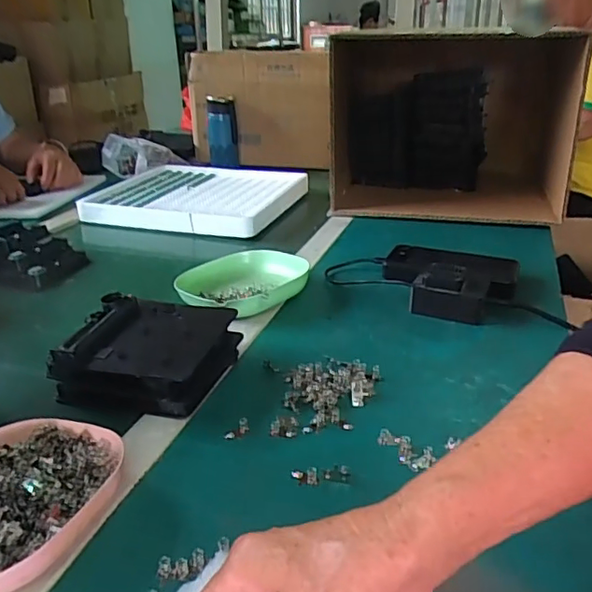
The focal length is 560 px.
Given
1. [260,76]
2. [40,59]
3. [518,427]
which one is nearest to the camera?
[518,427]

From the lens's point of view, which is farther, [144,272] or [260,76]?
[260,76]

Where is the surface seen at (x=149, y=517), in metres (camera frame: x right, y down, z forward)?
(-0.094, 0.142, 0.360)

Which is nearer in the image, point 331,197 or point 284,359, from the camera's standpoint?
point 284,359

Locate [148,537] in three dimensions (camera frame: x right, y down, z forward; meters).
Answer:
(-0.092, 0.149, 0.346)

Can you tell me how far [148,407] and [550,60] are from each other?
103.2cm

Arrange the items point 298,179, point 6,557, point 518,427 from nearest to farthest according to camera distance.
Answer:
1. point 518,427
2. point 6,557
3. point 298,179

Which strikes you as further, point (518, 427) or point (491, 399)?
point (491, 399)

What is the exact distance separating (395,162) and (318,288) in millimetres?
432

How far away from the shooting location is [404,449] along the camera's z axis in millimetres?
418

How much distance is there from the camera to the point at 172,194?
97.6cm

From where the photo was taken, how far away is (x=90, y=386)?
472 millimetres

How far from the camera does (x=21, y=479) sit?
0.36 metres

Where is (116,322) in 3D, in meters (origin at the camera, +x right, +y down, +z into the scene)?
(-0.163, 0.024, 0.509)

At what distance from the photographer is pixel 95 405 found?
1.543 feet

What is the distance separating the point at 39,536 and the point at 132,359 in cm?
17.3

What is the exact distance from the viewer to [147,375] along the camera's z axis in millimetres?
445

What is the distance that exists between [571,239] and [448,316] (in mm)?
851

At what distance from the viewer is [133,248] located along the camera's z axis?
2.894ft

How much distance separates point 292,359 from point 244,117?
0.79m

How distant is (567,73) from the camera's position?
1141 millimetres

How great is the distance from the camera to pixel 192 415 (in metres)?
0.45

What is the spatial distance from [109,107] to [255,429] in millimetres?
2208
